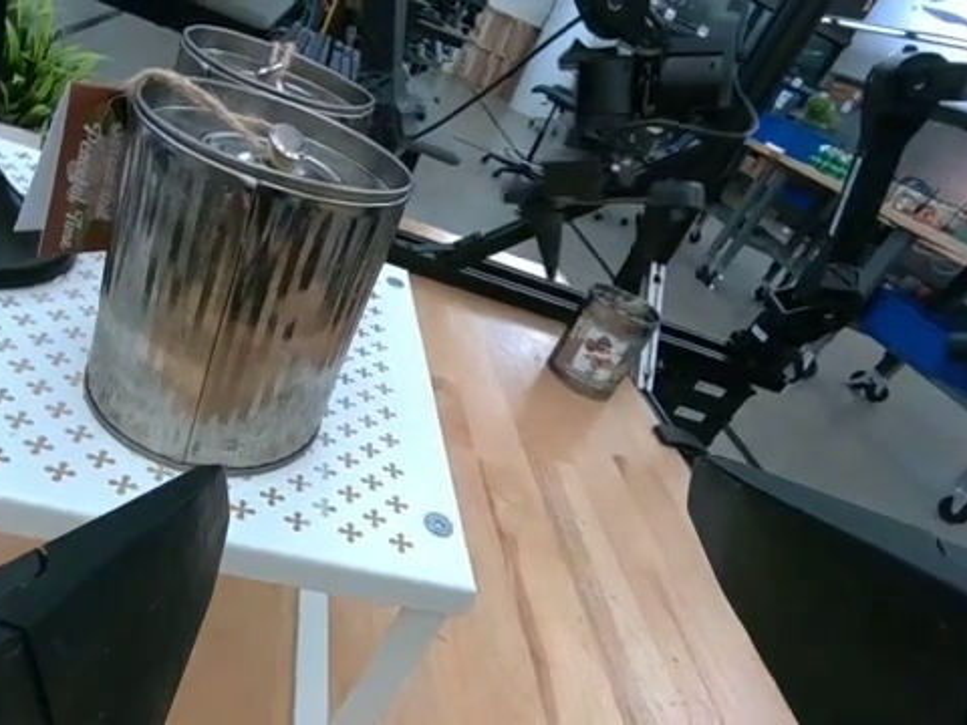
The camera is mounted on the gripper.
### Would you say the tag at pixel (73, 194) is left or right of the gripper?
Left.

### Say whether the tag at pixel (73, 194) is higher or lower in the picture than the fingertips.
Higher.

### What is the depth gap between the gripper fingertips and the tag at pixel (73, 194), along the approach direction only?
8.8 centimetres.

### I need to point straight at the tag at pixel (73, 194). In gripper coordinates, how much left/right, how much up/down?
Left: 9.9 centimetres / up: 4.0 centimetres.

